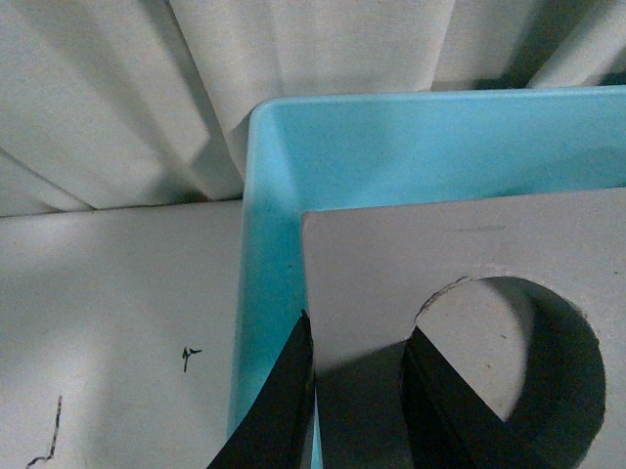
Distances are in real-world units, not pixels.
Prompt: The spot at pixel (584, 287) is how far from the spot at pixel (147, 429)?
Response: 0.240 m

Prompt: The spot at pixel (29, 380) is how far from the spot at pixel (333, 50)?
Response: 0.270 m

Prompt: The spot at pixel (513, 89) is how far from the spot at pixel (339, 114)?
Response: 0.092 m

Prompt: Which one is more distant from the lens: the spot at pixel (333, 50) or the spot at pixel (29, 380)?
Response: the spot at pixel (29, 380)

